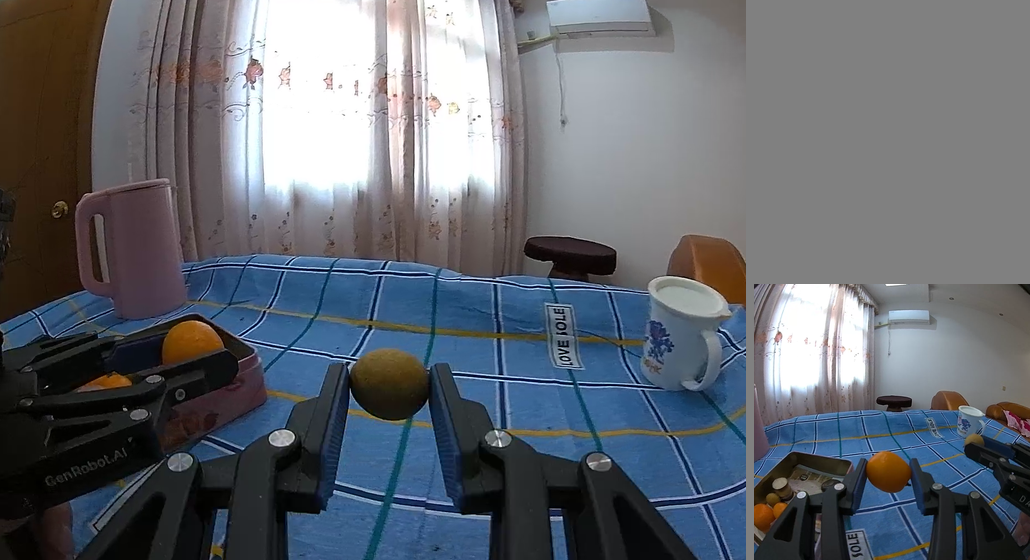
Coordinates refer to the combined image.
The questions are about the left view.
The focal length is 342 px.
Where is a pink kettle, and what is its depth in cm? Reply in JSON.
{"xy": [129, 250], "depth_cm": 41.6}
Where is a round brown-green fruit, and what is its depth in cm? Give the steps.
Pixel: (389, 384)
Edge pixels: (389, 348), (389, 420)
Size in the image = 420 - 348 = 72 px
Real size ≈ 2.5 cm
Distance = focal length * real size / size in the image = 342 * 2.5 / 72 = 11.9 cm
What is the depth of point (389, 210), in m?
1.488
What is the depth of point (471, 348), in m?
0.361
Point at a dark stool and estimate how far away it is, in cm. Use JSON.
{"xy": [571, 256], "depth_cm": 175.8}
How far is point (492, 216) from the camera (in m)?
2.096
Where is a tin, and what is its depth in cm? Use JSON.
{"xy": [248, 375], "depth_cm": 26.2}
